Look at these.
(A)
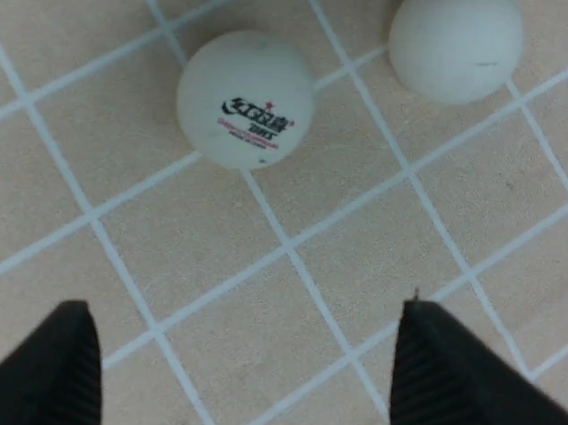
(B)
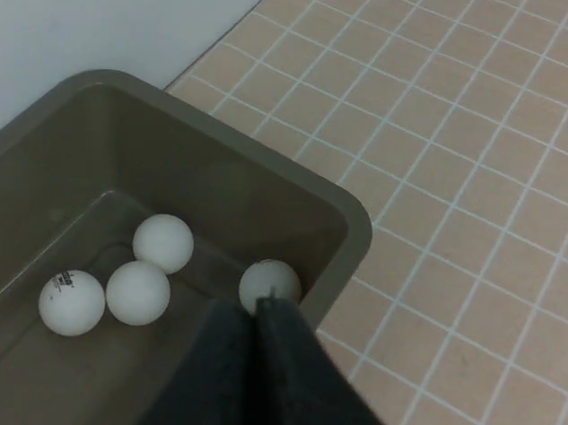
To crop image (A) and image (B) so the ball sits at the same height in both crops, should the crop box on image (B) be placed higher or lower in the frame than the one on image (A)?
Lower

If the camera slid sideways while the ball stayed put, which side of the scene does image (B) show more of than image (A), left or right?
Right

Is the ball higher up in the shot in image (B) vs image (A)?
No

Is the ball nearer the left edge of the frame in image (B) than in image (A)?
Yes

